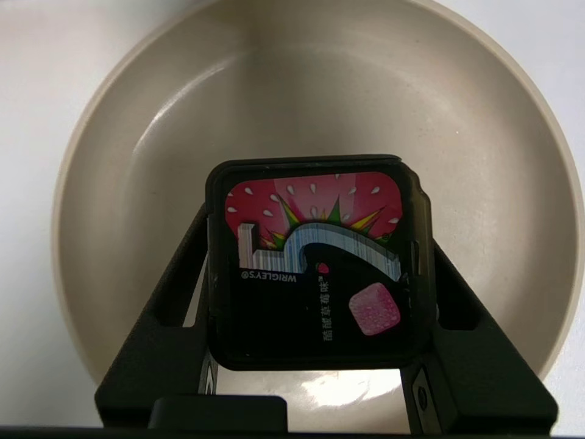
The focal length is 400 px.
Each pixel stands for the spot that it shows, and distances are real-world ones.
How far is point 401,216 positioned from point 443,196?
10.0 centimetres

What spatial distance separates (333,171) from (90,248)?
0.126 meters

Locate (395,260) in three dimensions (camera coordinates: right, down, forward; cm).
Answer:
(2.4, 1.0, 9.5)

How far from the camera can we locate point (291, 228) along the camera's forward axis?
96 mm

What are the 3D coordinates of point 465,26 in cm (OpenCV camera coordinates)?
(6.8, -7.6, 16.2)

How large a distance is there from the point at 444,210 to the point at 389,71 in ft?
0.222

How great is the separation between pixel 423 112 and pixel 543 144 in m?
0.049

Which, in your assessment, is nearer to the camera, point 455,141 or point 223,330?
point 223,330

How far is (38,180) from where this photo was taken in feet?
0.620

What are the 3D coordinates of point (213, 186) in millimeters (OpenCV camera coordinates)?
(-20, -8, 99)

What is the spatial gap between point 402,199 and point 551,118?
0.104 m

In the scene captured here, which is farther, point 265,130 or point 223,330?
point 265,130

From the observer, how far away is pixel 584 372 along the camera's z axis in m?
0.199

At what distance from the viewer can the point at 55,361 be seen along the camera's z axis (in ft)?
0.627

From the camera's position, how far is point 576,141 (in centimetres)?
19.4

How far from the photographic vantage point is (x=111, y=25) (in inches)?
7.39

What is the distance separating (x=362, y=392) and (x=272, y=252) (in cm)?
12.7

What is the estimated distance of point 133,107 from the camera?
0.169 meters

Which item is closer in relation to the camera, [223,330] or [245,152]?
[223,330]

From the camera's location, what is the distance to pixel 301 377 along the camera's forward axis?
0.621 feet

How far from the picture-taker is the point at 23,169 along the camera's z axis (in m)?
0.189
